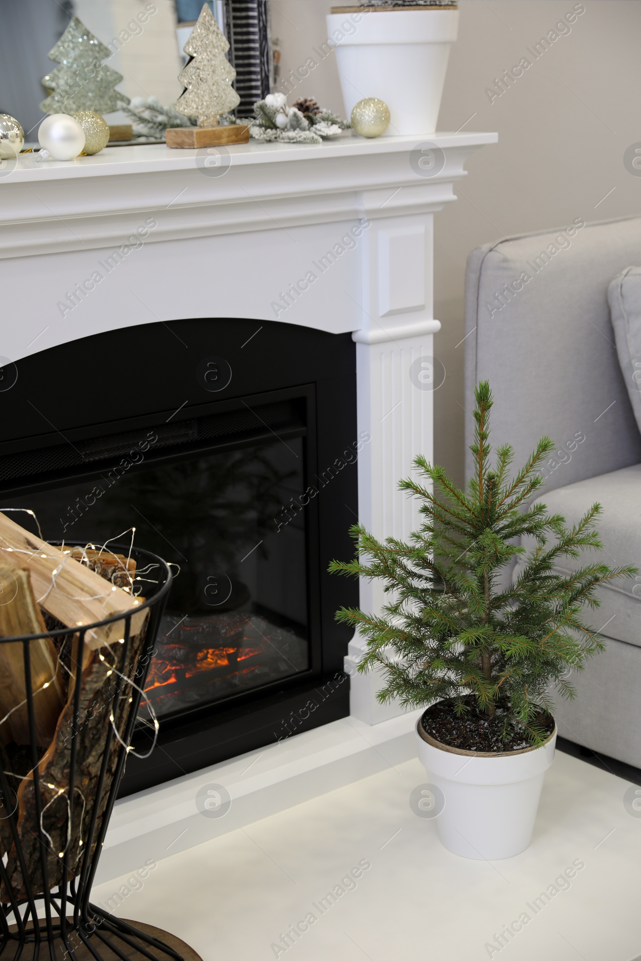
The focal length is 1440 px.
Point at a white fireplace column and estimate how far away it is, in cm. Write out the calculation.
Location: (391, 389)
Endpoints: (372, 724), (406, 189)
Span in pixels = √((406 - 372)² + (724 - 189)²) = 536 px
Actual span ≈ 85.8 cm
Distance from the camera = focal length × actual span / span in pixels = 1440 × 85.8 / 536 = 230.5 cm
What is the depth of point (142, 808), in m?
2.154
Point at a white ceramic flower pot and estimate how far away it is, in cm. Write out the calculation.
Location: (485, 796)
Endpoints: (418, 752), (533, 827)
Span in pixels = √((533 - 418)² + (827 - 752)²) = 137 px
Actual span ≈ 20.0 cm
Distance from the camera = focal length × actual span / span in pixels = 1440 × 20.0 / 137 = 210.2 cm
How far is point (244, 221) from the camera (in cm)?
206.5
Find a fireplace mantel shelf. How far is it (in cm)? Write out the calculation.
Location: (238, 156)
Endpoints: (0, 183), (496, 137)
Span in pixels = √((496 - 0)² + (183 - 137)²) = 498 px
Actual span ≈ 68.5 cm
Distance from the camera = focal length × actual span / span in pixels = 1440 × 68.5 / 498 = 198.1 cm
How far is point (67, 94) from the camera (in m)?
2.074
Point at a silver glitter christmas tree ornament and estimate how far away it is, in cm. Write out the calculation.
Location: (81, 75)
Endpoints: (72, 17), (87, 109)
Span in pixels = √((87 - 72)² + (109 - 17)²) = 93 px
Actual span ≈ 13.5 cm
Distance from the camera = focal length × actual span / span in pixels = 1440 × 13.5 / 93 = 209.0 cm
